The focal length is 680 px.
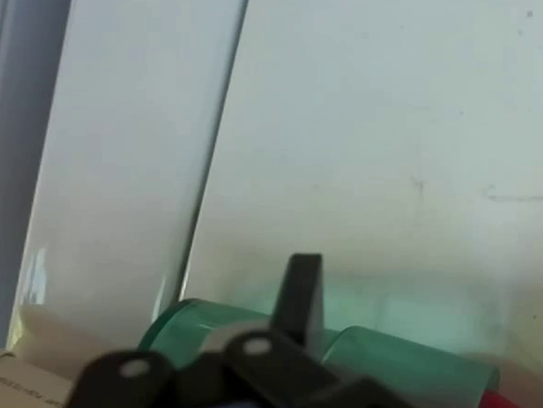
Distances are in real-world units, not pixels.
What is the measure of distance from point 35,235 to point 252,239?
11.7 centimetres

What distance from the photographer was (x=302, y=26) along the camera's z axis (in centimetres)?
30.7

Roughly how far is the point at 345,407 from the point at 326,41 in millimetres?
235

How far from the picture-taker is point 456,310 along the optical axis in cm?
29.6

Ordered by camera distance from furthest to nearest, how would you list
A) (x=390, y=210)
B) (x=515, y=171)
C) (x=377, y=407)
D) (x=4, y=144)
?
1. (x=4, y=144)
2. (x=390, y=210)
3. (x=515, y=171)
4. (x=377, y=407)

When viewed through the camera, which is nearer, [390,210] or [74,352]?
[390,210]

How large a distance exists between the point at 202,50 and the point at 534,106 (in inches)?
6.09

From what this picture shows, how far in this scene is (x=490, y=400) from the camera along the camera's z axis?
259 mm

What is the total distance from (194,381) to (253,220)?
215 mm

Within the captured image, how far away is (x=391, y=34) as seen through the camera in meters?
0.291

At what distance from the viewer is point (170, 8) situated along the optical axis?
0.331 m

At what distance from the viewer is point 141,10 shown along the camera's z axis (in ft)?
1.101

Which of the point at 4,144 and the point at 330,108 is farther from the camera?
the point at 4,144

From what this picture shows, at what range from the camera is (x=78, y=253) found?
36.6 cm

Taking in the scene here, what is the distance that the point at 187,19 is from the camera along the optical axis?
328mm

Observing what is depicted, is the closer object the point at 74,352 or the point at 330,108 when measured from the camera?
the point at 330,108

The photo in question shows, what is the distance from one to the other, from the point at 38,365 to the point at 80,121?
0.429ft

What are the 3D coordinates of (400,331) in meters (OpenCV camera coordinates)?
(0.059, 0.058, 0.308)

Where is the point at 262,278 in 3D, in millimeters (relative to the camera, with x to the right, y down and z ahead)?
(-4, 36, 332)

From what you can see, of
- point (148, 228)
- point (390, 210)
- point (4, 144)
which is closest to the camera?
point (390, 210)

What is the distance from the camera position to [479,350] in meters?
0.295

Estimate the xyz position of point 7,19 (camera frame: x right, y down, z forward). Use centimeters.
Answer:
(-14.5, -10.4, 41.0)
